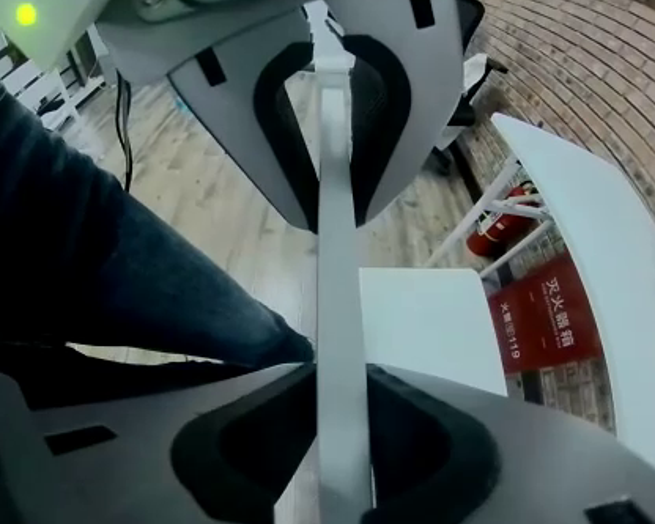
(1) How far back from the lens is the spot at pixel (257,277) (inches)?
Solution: 38.0
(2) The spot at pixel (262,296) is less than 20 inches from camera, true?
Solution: No.
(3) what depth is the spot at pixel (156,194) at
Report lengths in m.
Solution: 1.130
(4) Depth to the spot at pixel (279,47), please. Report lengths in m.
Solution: 0.059
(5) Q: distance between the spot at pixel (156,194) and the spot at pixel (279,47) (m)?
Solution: 1.437
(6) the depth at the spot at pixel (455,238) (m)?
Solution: 0.723
